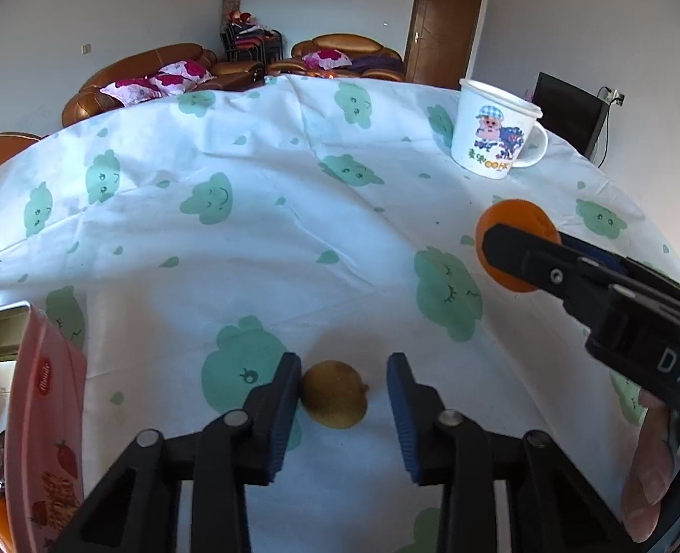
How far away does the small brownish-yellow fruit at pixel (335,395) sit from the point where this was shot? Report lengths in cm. 10.1
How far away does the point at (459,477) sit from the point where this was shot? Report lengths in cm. 5.2
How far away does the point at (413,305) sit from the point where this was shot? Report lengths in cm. 16.1
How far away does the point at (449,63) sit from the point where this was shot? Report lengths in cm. 315.2
